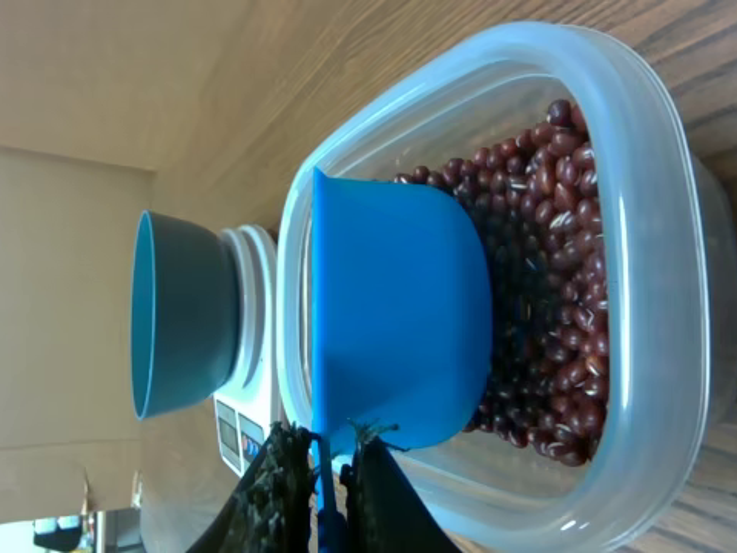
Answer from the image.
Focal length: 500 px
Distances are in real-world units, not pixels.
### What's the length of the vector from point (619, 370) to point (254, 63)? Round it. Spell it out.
fifty-one centimetres

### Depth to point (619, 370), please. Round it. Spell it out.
eight centimetres

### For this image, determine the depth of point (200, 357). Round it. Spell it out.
thirty-five centimetres

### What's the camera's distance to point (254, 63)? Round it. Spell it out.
fifty-one centimetres

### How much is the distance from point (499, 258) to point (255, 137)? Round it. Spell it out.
thirty-nine centimetres

